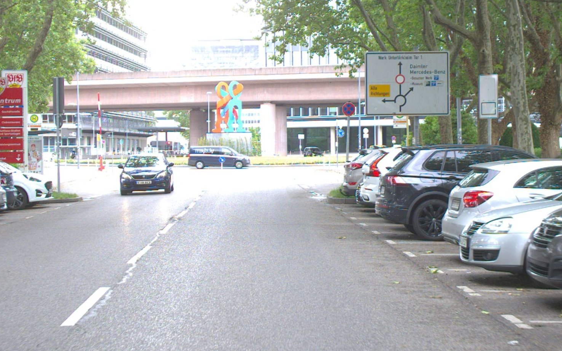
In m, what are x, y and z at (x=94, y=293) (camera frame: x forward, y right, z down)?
(13.75, -1.97, 1.24)

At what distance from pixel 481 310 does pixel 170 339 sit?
11.2ft

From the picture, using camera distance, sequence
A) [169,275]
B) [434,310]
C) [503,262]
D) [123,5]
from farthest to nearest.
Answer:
[123,5] > [169,275] > [503,262] > [434,310]

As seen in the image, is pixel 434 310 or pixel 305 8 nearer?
pixel 434 310

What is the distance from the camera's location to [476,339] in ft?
35.2

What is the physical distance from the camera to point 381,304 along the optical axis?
13.1 m

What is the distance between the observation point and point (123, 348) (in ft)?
33.2

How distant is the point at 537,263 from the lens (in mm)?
13161

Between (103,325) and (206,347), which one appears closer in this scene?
(206,347)

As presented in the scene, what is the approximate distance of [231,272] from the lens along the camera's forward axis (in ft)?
53.5

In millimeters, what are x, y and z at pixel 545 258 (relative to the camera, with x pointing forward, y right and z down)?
(12616, 2559, 800)

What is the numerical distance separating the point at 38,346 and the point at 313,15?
45370 millimetres

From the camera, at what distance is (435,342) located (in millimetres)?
10514

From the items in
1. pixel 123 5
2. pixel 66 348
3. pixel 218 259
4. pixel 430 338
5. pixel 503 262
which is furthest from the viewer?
pixel 123 5

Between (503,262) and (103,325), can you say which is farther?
(503,262)

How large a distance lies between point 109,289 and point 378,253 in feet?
19.6

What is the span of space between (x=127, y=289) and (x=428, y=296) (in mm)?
3310

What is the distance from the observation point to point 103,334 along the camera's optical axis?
35.4 feet

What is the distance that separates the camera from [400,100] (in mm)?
38777

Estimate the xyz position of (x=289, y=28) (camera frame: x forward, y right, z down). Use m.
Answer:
(49.45, 0.33, -5.55)

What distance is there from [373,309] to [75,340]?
3.31 m

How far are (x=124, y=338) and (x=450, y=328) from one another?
2814 mm

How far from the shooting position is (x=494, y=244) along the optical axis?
1440cm
